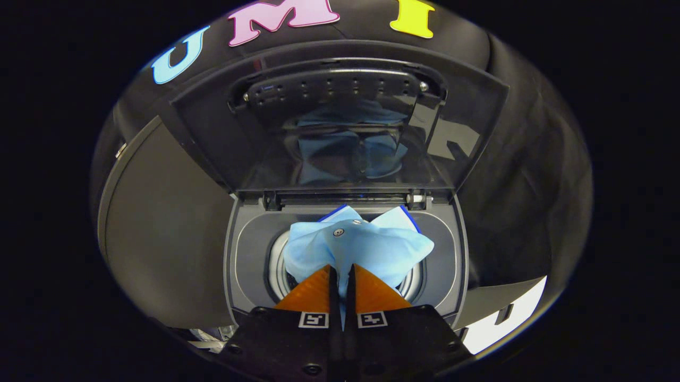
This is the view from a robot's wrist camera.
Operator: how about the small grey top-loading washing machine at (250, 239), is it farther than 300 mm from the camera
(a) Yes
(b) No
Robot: b
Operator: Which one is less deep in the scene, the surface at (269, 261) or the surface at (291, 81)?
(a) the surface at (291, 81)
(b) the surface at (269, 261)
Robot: a
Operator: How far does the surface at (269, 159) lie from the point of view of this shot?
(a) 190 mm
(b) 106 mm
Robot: a
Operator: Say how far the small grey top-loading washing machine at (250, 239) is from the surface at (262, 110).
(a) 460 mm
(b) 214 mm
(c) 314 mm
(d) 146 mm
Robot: b
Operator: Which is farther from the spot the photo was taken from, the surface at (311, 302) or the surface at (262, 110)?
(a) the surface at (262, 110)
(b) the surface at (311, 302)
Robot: a
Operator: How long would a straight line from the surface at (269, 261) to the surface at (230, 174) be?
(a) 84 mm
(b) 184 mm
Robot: b
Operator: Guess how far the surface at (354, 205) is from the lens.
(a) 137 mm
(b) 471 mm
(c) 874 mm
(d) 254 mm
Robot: d
